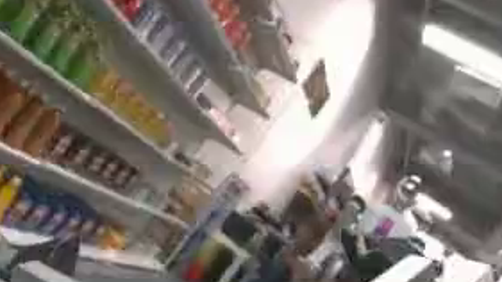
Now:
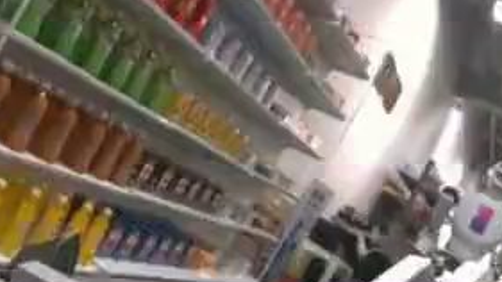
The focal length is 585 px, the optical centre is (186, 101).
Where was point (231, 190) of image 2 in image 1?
[148, 173]
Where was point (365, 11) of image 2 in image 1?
[302, 16]
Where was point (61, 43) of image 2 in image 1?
out of view
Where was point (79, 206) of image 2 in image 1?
out of view
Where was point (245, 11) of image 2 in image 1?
out of view
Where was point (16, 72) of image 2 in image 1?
out of view
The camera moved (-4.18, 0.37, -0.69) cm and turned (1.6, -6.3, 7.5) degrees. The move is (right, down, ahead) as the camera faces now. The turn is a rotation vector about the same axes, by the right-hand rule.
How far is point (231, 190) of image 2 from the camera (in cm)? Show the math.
Match in image 1: (148, 173)
Lens distortion: small
With the camera's turn undone = (148, 173) rotated by (-1.6, 6.3, -7.5) degrees = (223, 190)
Shift in x = 223 - 231 = -8 px, too small to triangulate
Estimated depth ≈ 305.2 cm
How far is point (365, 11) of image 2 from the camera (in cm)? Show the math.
Match in image 1: (302, 16)
Lens distortion: small
With the camera's turn undone = (302, 16) rotated by (-1.6, 6.3, -7.5) degrees = (358, 11)
Shift in x = 358 - 365 = -7 px, too small to triangulate
Estimated depth ≈ 359.2 cm
